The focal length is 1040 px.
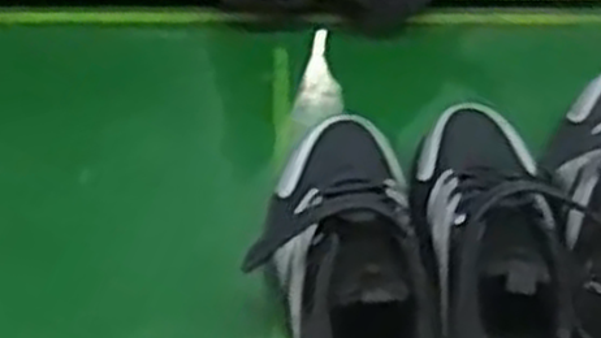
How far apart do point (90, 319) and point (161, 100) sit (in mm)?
188

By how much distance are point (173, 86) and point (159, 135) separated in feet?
0.156

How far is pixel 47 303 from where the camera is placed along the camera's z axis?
2.209 ft

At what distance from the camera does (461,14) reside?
827mm

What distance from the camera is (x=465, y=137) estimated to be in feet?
2.283

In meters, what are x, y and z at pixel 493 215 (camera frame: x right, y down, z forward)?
(0.110, 0.027, 0.586)

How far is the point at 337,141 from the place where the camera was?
694 millimetres

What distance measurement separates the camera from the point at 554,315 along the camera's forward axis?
1.868 ft

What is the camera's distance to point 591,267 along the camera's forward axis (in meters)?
0.615

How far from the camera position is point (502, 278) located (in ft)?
1.882

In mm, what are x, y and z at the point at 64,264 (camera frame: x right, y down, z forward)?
(-151, 61, 694)

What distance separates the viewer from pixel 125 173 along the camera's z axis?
0.745 metres

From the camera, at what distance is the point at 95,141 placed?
2.509ft

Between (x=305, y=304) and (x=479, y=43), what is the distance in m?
0.315

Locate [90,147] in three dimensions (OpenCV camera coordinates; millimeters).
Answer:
(-148, -16, 760)
